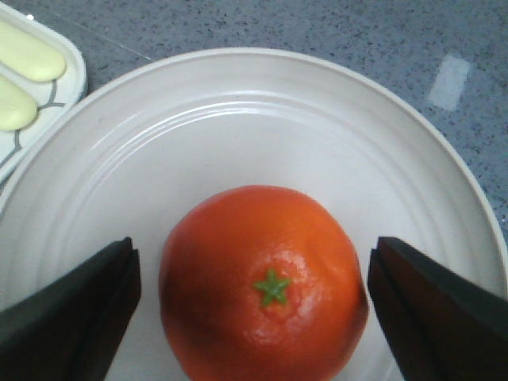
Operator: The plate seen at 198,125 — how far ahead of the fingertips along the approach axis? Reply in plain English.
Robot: About 82 millimeters.
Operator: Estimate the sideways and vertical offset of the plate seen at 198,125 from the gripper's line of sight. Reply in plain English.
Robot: You'd go 24 millimeters left and 29 millimeters up.
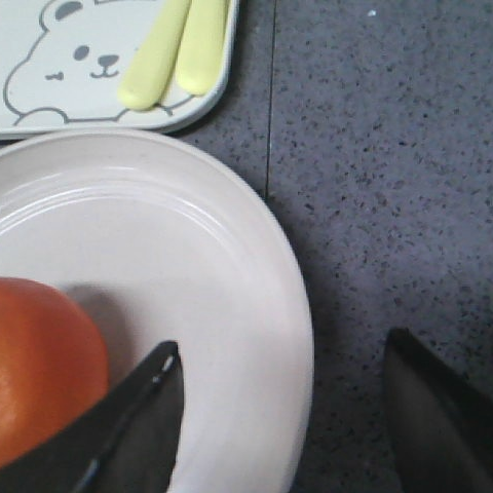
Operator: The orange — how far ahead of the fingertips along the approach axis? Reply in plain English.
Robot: About 35 millimeters.
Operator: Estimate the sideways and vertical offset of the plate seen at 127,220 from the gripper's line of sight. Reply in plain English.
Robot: You'd go 67 millimeters left and 1 millimeter up.
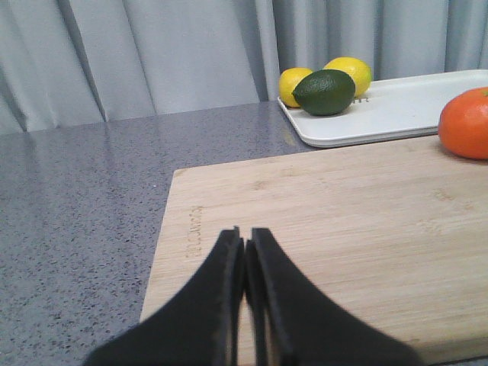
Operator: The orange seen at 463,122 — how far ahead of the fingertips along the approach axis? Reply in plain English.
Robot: About 207 millimeters.
